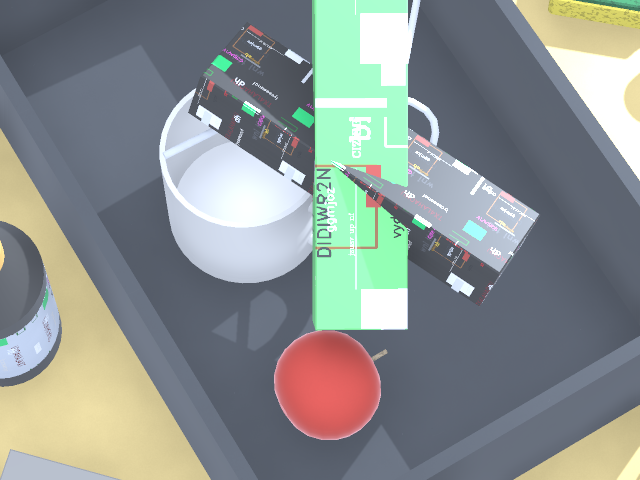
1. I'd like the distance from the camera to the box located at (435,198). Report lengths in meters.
1.15 m.
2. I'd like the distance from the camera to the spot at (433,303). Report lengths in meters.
1.25 m.
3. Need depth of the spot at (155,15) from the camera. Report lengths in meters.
1.32 m.
